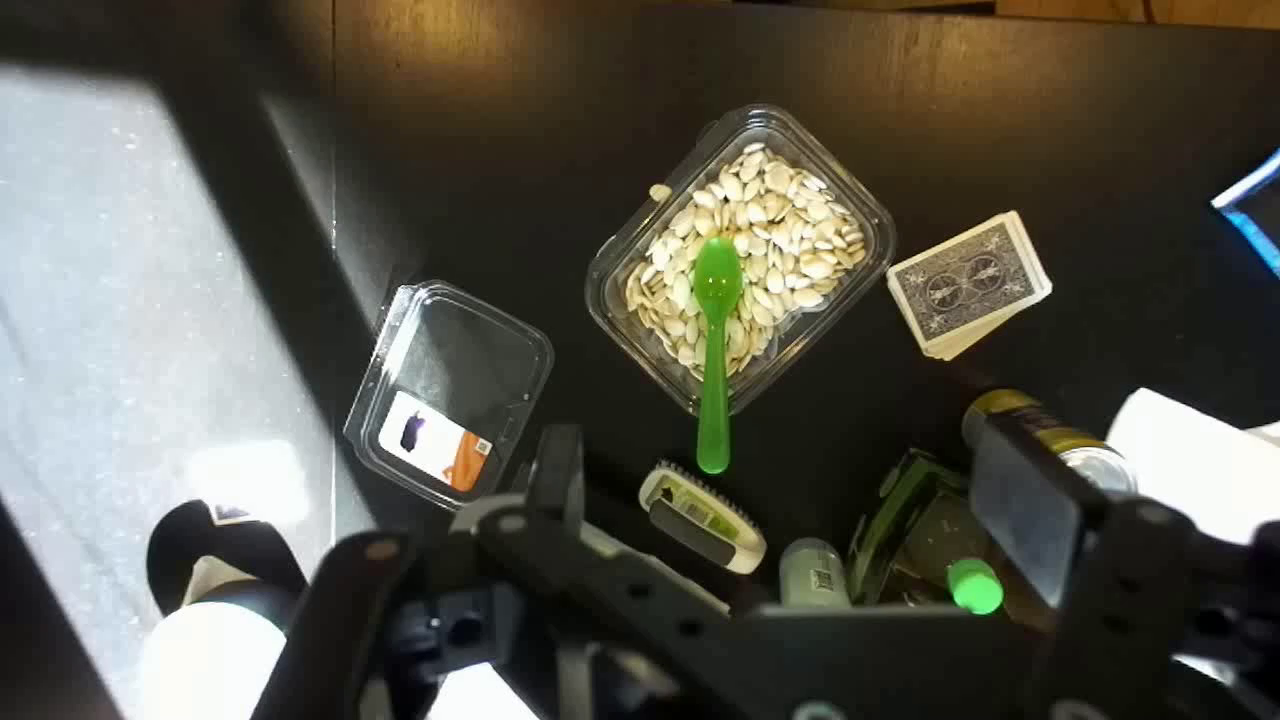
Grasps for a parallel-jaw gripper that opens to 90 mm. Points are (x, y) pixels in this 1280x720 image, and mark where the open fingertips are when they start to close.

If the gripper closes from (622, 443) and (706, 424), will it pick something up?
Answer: No

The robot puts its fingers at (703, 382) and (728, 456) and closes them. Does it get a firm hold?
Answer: No

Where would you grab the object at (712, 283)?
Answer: [[691, 350], [741, 345]]

